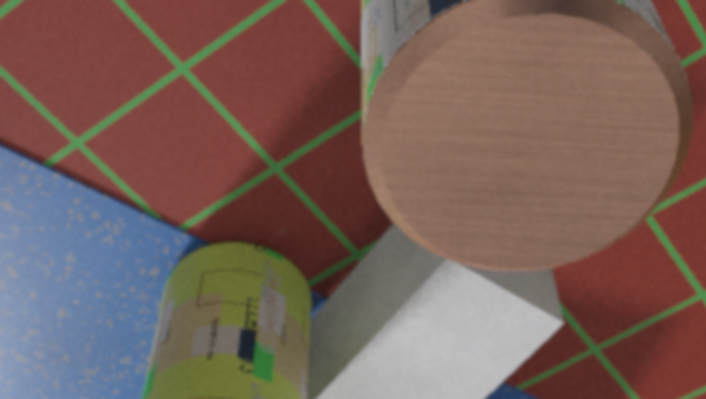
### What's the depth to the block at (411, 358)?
~36.1 cm

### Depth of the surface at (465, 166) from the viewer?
~24.6 cm

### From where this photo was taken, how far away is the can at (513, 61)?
~23.1 cm

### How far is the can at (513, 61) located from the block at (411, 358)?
~15.4 cm

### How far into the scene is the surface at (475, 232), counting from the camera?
~25.7 cm

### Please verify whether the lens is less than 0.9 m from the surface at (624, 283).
yes

